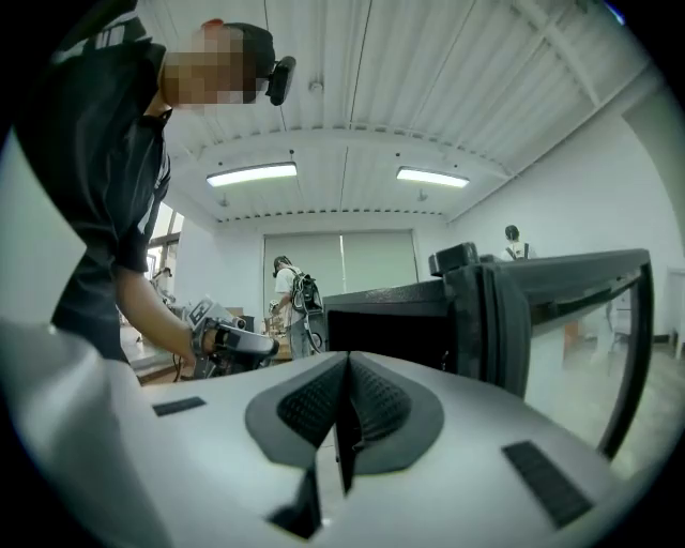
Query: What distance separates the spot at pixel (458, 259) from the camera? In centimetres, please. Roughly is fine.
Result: Depth: 8cm.
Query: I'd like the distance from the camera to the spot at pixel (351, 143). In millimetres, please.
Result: It's 1544mm away.
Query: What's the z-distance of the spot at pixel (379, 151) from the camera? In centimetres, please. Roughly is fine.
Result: Roughly 181cm from the viewpoint.
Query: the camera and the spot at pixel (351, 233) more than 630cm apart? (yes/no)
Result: No
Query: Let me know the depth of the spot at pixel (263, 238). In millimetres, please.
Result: I'd estimate 3304mm.
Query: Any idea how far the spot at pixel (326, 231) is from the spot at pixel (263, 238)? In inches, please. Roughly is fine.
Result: Straight line: 56in.
